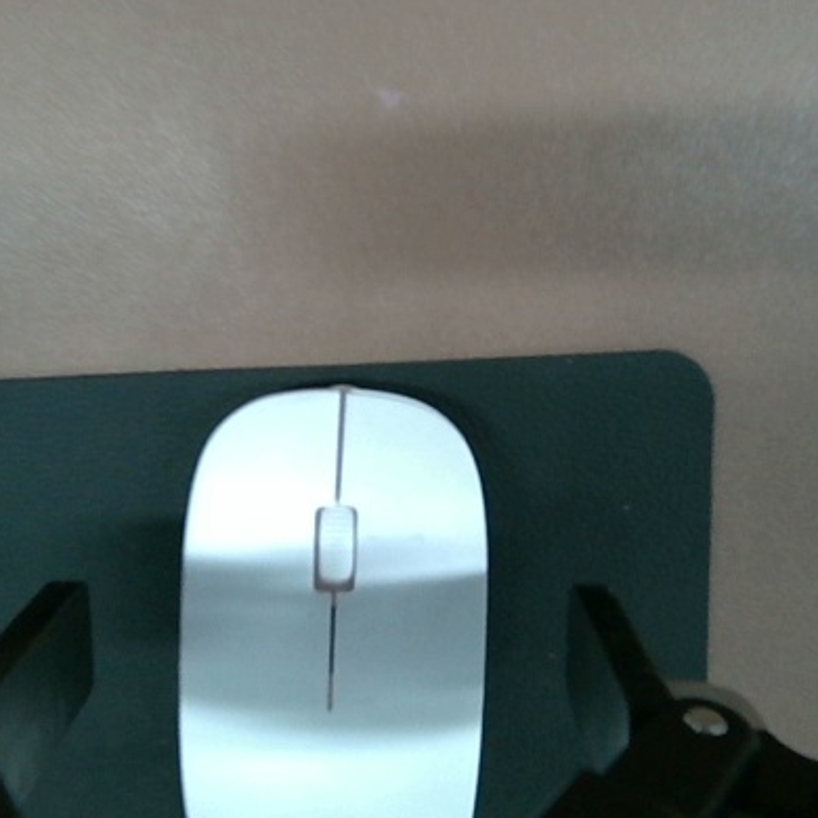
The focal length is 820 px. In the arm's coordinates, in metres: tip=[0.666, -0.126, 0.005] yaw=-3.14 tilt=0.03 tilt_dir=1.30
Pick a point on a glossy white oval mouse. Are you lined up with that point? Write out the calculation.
Glossy white oval mouse: at (332, 598)
Where the gripper would land: (329, 631)
Offset right in the picture ≈ 0.002 m
Offset up in the picture ≈ 0.014 m
Picture right, in the arm's axes = (cos(yaw), sin(yaw)) = (cos(-3.14), sin(-3.14)) = (-1.000, -0.002)
Picture up, in the arm's axes = (-sin(yaw), cos(yaw)) = (0.002, -1.000)
Move = offset right × picture right + offset up × picture up = 0.002 × (-1.000, -0.002) + 0.014 × (0.002, -1.000) = (-0.002, -0.014) m
New position = tip + move = (0.666, -0.126) + (-0.002, -0.014) = (0.664, -0.140) m
Length of the move = √((-0.002)² + (-0.014)²) = 0.014 m
Lined up (within 0.02 m)? 0.014 < 0.02, so yes
